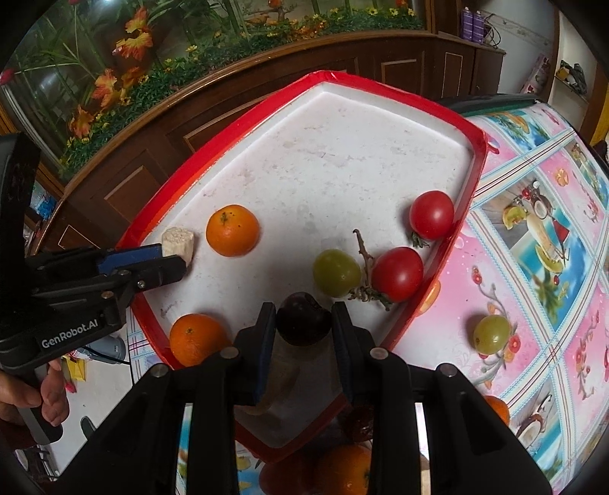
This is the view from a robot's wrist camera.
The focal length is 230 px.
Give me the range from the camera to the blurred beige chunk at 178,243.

~0.147m.

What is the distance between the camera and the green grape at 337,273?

~0.120m.

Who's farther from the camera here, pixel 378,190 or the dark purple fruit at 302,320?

Pixel 378,190.

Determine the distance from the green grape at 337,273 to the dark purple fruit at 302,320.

~0.030m.

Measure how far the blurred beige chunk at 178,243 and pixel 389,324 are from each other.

~0.144m.

